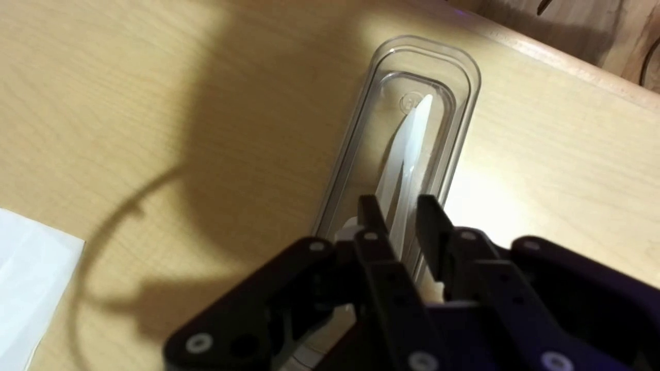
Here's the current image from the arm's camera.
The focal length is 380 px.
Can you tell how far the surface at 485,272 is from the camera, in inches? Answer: 4.0 inches
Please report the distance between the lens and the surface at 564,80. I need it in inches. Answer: 12.7 inches
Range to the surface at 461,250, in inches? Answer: 4.8 inches
